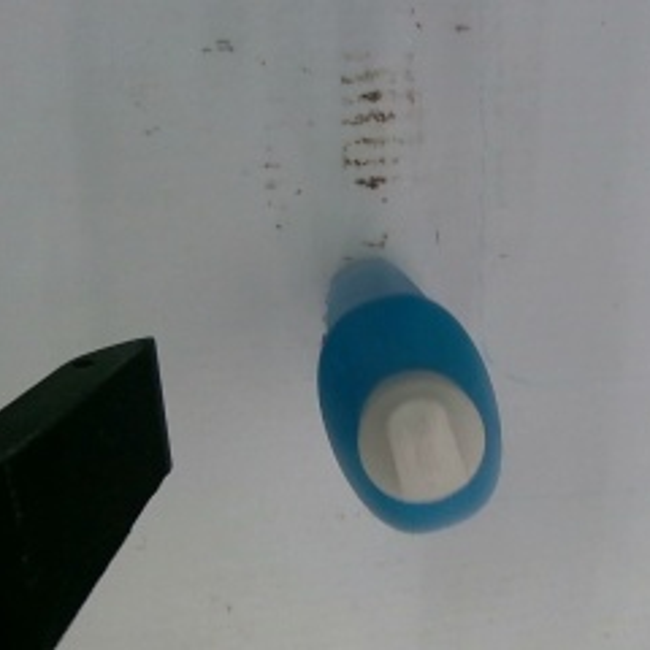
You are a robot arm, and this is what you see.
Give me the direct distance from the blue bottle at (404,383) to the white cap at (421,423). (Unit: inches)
about 0.5 inches

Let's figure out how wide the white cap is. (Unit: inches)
about 1.3 inches

